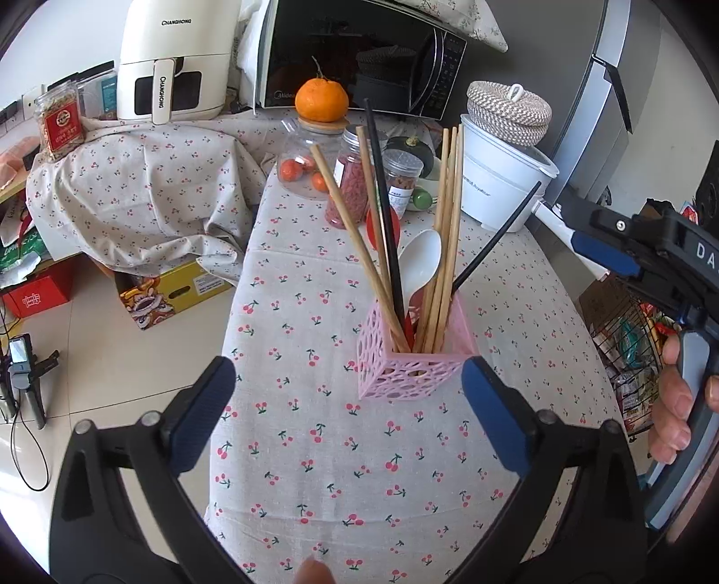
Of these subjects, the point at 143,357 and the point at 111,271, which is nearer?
the point at 111,271

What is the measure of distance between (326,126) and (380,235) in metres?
0.289

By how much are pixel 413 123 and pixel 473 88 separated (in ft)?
0.960

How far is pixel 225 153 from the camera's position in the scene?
0.422m

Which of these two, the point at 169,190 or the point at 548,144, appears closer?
the point at 169,190

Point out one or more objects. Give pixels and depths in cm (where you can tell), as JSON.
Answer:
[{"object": "white spoon", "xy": [420, 265], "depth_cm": 21.2}, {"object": "pink perforated holder", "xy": [414, 362], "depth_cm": 18.0}, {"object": "orange", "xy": [321, 100], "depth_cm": 33.3}, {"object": "microwave", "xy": [360, 54], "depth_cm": 39.1}, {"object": "holder stand jars", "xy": [355, 175], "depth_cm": 34.0}, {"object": "air fryer", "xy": [173, 59]}]

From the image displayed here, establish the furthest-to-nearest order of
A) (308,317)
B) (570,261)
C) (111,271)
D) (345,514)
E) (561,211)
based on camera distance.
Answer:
(570,261)
(111,271)
(561,211)
(308,317)
(345,514)

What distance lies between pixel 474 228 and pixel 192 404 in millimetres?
542

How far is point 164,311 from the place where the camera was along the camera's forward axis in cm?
54.5

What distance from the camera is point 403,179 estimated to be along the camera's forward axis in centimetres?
35.4

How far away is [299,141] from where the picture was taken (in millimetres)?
390

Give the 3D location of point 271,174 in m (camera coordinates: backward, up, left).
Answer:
(-0.483, 0.204, 0.145)

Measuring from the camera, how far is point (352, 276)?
13.70 inches

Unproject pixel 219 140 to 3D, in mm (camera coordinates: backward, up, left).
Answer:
(-408, 253, 227)

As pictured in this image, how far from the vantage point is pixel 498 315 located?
36.0cm

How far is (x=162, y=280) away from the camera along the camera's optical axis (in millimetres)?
493

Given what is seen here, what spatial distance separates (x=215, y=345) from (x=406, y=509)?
1.728ft

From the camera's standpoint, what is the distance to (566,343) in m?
0.346
